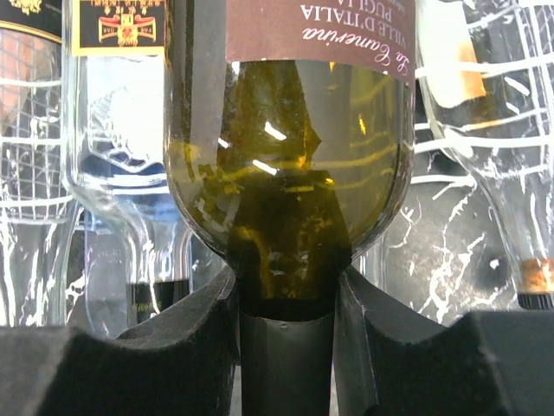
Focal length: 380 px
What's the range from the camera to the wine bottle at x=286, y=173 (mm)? 83 millimetres from the camera.
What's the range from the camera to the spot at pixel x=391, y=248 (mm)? 290 millimetres from the camera.
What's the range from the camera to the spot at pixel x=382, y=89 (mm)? 86 millimetres from the camera.
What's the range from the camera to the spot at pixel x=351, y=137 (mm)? 83 millimetres from the camera.
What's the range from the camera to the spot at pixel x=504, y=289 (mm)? 265 millimetres from the camera.
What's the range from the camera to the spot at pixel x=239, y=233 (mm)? 96 millimetres from the camera.
